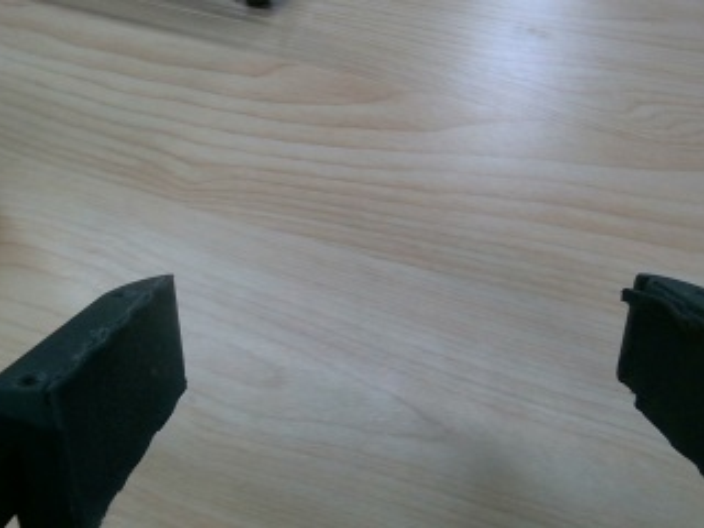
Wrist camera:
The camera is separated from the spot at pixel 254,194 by seventeen centimetres.
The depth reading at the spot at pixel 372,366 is fourteen centimetres.
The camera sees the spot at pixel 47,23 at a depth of twenty-two centimetres.
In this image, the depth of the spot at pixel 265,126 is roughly nineteen centimetres.
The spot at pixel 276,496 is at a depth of twelve centimetres.
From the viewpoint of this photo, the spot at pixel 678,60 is twenty-two centimetres away.
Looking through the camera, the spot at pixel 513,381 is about fourteen centimetres away.
